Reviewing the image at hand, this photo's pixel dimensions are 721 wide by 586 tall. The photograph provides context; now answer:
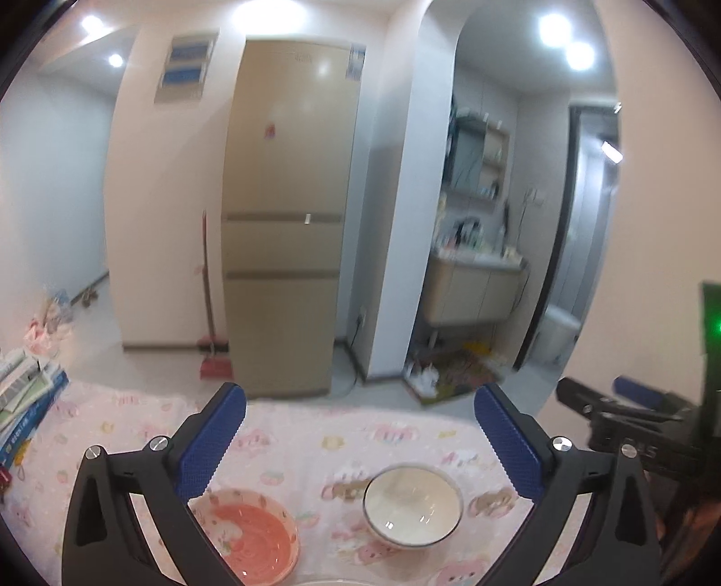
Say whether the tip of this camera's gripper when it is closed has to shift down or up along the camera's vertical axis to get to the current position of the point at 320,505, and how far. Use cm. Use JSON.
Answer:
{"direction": "down", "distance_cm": 22.3}

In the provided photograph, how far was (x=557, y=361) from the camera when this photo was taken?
2.110 m

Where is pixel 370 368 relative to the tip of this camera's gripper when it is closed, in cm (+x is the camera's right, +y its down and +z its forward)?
(6.2, 34.5, 148.4)

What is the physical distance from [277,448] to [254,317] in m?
0.895

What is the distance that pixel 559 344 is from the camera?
1952 mm

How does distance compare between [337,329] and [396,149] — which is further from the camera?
[337,329]

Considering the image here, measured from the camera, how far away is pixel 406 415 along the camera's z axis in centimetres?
47.1

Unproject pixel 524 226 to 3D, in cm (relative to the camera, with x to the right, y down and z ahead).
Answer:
(125.8, -60.0, 179.7)

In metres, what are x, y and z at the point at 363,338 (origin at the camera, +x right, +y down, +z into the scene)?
(0.020, 0.208, 1.673)

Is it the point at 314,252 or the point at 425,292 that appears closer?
the point at 314,252

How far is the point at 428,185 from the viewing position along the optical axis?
1.246 meters

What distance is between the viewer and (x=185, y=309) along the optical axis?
1487 mm

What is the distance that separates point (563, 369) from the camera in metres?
1.989

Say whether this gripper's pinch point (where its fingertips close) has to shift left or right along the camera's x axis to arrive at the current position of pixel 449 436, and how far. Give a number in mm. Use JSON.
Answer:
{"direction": "right", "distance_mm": 155}

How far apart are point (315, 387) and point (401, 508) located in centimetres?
121.6

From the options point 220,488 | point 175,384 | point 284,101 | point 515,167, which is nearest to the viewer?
point 220,488

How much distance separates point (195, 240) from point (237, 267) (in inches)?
21.91

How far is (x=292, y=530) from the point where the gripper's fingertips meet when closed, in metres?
0.217

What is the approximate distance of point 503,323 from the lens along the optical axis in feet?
6.779

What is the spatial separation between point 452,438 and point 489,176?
1.987 m

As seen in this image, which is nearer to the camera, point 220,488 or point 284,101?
point 220,488

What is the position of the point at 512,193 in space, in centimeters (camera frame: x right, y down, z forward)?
(122.6, -89.4, 185.8)

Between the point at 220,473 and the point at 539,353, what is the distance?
2515 millimetres

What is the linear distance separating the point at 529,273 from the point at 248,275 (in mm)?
1769

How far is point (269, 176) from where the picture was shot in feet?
3.159

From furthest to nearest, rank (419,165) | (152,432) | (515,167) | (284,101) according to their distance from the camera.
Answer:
(515,167)
(419,165)
(284,101)
(152,432)

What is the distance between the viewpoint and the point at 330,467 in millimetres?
349
